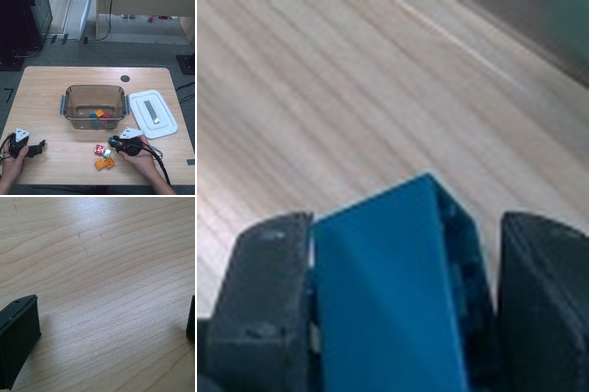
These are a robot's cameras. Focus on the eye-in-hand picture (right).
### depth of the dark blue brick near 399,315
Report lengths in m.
Measured from the camera, the dark blue brick near 399,315 is 0.08 m away.

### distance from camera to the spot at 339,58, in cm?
Measured from the camera, the spot at 339,58 is 15 cm away.

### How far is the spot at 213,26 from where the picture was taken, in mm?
The range from the camera to the spot at 213,26 is 152 mm.

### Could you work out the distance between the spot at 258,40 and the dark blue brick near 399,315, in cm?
The direct distance between the spot at 258,40 and the dark blue brick near 399,315 works out to 8 cm.

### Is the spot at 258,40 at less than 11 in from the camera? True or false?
true

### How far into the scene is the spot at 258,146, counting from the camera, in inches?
The range from the camera to the spot at 258,146 is 5 in.

